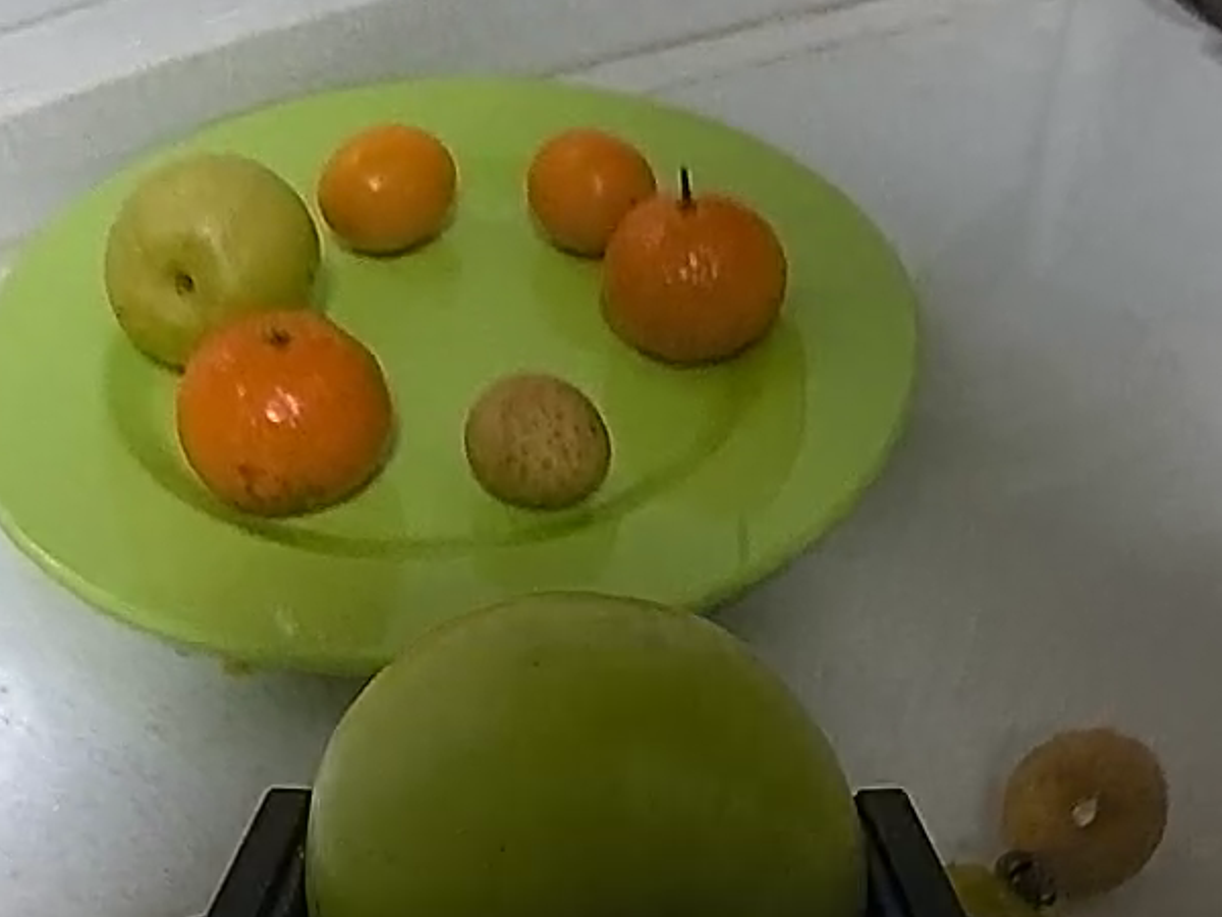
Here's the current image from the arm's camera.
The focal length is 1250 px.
Sorting items by how far they are from the camera, closest first, does the yellow-green apple at (212, 253) come after the large green apple at (589, 871)? yes
If objects were handed over in order from the top of the image to the bottom, which of the yellow-green apple at (212, 253) or the small tan fruit at (538, 443) would be handed over first? the yellow-green apple
To slide the yellow-green apple at (212, 253) horizontally in the image until it touches the small tan fruit at (538, 443), which way does the yellow-green apple at (212, 253) move, left or right? right
If things can only be pushed rightward in the camera's view, which of the yellow-green apple at (212, 253) or the small tan fruit at (538, 443) should be pushed to widen the gap between them? the small tan fruit
Gust hitting the green plate at (803, 422) on its centre-facing side: would it move right or left in the photo? right
